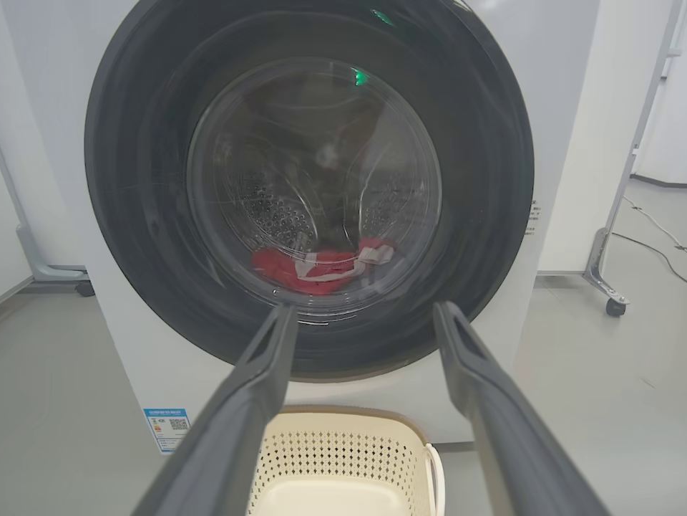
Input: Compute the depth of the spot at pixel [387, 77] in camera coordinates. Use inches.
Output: 13.1 inches
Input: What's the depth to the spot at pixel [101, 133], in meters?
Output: 0.323 meters
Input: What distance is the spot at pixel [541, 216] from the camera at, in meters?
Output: 0.397 meters
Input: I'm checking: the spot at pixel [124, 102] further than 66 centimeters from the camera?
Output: nope
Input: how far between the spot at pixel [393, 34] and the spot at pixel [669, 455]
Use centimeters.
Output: 80.3 centimeters
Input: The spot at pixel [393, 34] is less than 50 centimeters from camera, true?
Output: yep
